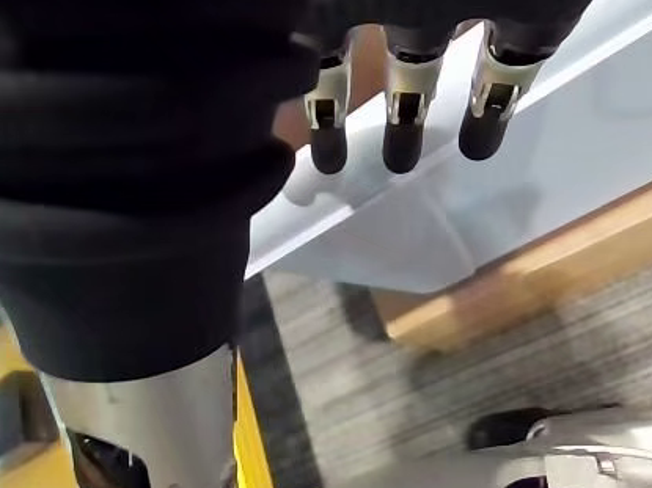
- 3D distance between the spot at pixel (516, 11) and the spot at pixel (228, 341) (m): 0.065
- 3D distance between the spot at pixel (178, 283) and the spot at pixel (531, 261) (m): 0.399
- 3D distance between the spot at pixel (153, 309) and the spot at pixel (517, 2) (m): 0.065
